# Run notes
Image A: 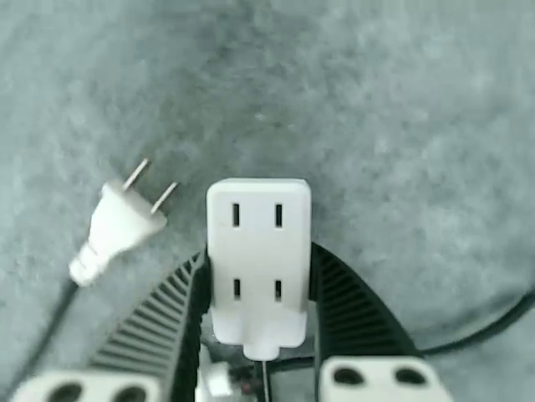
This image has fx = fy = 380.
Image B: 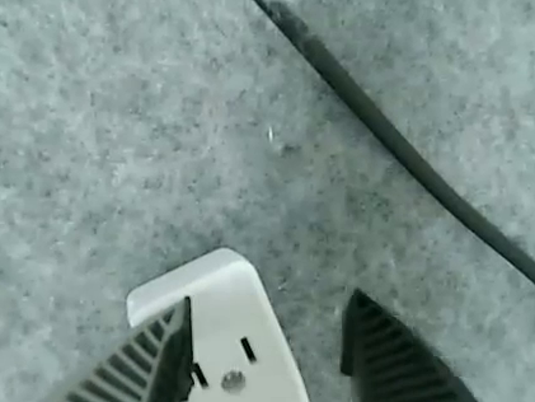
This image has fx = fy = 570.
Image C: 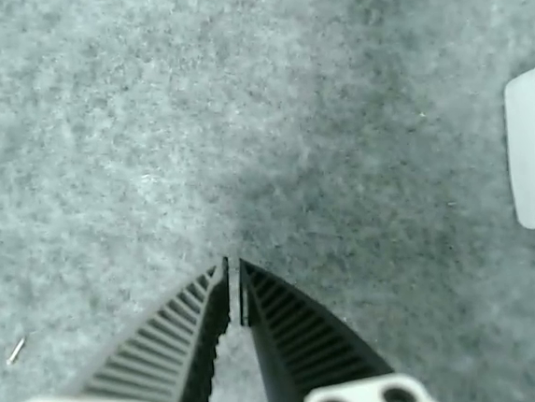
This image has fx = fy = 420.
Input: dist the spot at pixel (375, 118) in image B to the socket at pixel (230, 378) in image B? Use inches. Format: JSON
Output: {"estimate_in": 2.9}
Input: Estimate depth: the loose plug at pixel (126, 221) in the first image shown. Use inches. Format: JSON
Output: {"estimate_in": 5.6}
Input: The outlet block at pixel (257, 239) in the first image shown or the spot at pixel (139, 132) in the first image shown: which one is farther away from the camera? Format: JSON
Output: {"estimate": "spot at pixel (139, 132) in the first image shown"}
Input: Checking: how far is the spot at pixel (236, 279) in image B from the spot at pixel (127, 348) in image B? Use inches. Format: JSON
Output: {"estimate_in": 1.3}
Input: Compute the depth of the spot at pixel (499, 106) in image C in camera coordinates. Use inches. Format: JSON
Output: {"estimate_in": 5.5}
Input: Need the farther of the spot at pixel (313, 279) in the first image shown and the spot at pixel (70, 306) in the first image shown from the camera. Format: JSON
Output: {"estimate": "spot at pixel (70, 306) in the first image shown"}
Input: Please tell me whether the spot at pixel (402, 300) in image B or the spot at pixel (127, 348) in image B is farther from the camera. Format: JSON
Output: {"estimate": "spot at pixel (402, 300) in image B"}
